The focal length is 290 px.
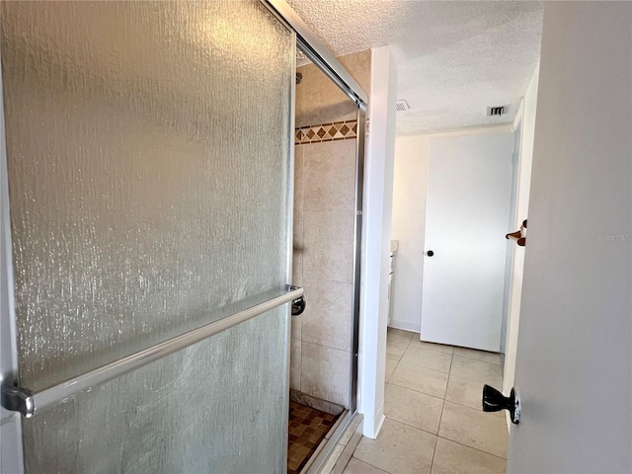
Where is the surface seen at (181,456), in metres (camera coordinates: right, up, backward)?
(-0.31, -0.51, -0.68)

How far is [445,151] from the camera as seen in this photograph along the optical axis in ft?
8.98

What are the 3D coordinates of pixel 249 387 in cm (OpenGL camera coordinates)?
(-20, -45, -86)

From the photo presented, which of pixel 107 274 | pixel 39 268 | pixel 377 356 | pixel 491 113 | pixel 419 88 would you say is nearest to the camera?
pixel 39 268

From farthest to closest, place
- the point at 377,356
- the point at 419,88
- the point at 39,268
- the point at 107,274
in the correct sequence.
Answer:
the point at 419,88 → the point at 377,356 → the point at 107,274 → the point at 39,268

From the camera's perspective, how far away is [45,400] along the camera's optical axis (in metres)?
0.41

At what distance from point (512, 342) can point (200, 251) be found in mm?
1999

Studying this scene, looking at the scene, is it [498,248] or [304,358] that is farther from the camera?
[498,248]

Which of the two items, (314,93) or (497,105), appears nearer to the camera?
(314,93)

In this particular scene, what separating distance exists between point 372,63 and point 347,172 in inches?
22.9

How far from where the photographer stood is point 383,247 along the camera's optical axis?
1657 millimetres

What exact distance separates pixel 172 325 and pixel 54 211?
31 centimetres

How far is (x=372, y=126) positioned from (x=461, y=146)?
153 centimetres

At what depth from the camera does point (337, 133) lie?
1.67m

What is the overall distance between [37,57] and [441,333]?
313cm

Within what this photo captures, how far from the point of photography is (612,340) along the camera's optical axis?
0.92ft

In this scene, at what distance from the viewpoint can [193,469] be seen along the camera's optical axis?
27.8 inches

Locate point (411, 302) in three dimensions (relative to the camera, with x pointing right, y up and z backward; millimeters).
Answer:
(1046, -721, -3186)

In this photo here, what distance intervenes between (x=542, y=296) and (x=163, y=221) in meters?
0.76

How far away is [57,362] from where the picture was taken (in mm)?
460

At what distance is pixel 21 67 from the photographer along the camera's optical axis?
41cm

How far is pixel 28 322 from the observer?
1.39ft
